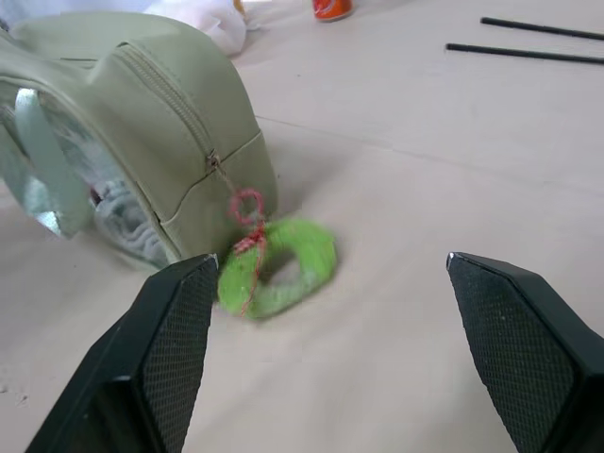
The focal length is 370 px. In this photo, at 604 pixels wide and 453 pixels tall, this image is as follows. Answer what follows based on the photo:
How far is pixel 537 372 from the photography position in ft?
0.22

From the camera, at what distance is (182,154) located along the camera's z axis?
0.20 m

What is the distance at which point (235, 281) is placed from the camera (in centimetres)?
21.4

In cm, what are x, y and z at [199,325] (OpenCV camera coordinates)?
(-2.2, 2.3, 8.5)

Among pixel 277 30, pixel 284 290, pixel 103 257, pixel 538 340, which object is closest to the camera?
pixel 538 340

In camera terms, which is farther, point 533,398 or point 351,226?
point 351,226

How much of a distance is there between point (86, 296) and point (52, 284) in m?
0.04

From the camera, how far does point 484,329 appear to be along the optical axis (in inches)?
3.31

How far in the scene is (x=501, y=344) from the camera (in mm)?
77

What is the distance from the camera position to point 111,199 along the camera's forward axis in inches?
10.05

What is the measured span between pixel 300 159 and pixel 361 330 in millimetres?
167

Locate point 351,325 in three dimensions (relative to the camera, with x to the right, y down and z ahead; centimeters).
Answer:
(2.7, 5.0, 18.9)

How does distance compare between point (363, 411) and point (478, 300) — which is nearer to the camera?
point (478, 300)

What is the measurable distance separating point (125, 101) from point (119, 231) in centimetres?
10.5

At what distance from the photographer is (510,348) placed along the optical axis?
74 millimetres

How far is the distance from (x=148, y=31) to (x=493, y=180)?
0.22 m

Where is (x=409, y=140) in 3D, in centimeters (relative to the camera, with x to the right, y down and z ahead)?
(8.5, -6.6, 28.7)

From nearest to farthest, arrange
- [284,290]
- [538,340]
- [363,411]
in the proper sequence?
1. [538,340]
2. [363,411]
3. [284,290]

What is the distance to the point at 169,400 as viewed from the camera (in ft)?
0.21

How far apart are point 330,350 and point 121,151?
5.54 inches

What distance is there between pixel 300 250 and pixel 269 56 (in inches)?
14.08

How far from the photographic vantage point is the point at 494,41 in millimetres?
366

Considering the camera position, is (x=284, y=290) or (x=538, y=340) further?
(x=284, y=290)
